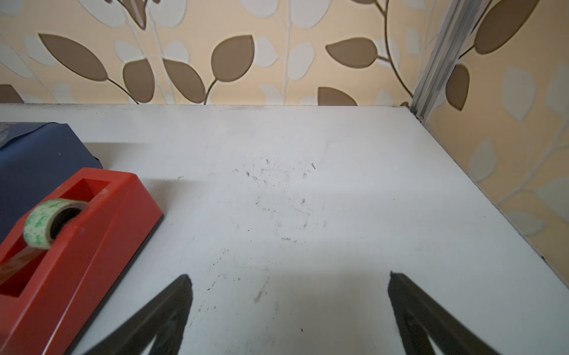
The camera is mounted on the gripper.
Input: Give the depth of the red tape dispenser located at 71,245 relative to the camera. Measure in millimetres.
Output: It's about 148 millimetres away.
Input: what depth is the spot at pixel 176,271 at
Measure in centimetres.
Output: Approximately 20 centimetres.
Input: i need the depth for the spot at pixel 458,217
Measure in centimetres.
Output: It's roughly 25 centimetres from the lens.
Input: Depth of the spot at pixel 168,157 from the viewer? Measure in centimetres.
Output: It's roughly 33 centimetres from the lens.
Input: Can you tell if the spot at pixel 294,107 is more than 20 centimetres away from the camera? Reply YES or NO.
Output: YES
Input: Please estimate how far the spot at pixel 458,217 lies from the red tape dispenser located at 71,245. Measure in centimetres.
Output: About 38 centimetres.
